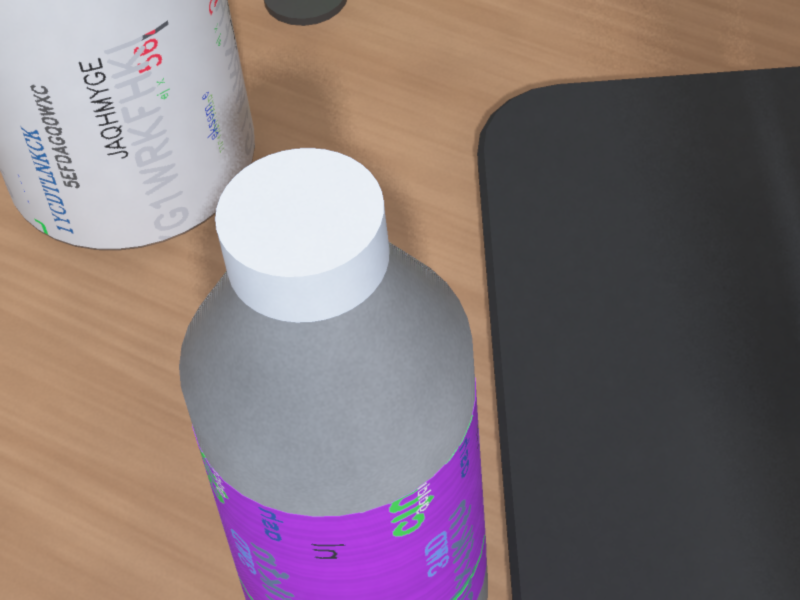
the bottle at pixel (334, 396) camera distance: 30.9cm.
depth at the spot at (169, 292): 47.1cm.
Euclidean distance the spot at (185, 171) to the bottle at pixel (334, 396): 16.8cm.
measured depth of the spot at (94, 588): 41.6cm.
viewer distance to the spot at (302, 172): 30.5cm.
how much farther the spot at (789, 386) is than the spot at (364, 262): 13.0cm.
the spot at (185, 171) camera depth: 46.2cm.
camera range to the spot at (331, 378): 30.8cm.
